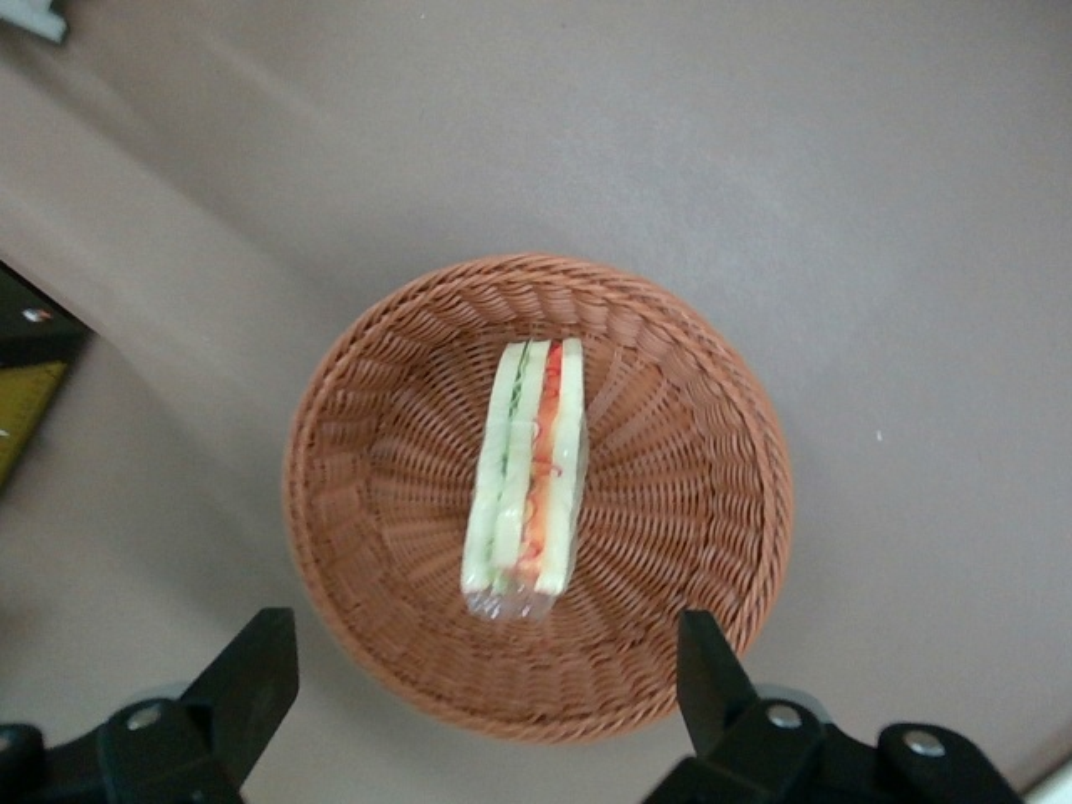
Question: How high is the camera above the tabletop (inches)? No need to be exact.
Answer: 16

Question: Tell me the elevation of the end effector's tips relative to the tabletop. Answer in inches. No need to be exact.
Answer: 10

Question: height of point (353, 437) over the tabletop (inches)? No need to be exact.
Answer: 1

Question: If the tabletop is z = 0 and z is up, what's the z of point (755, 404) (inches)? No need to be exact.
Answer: 2

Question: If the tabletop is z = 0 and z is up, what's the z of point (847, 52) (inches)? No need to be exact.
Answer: 0

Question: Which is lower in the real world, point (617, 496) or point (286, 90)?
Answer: point (286, 90)

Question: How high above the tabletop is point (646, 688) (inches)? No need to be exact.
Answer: 2

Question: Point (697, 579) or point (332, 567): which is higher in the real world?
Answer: point (332, 567)

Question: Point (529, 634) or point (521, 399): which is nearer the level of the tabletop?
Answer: point (529, 634)

